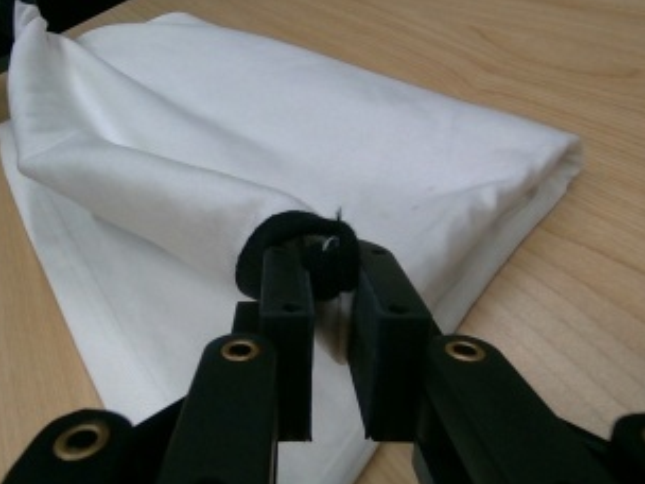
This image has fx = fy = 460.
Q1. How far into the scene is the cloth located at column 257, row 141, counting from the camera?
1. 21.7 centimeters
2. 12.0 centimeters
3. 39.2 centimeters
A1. 1

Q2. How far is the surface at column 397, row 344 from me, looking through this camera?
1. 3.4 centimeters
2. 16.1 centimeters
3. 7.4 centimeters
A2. 3

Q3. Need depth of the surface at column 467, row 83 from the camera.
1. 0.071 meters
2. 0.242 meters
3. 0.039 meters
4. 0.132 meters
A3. 2

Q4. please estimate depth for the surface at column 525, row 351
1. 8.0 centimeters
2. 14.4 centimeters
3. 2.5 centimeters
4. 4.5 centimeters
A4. 2

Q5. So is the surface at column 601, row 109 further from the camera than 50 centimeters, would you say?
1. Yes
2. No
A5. 2

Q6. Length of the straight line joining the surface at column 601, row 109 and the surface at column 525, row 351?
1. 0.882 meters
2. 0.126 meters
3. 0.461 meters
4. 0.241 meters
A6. 2

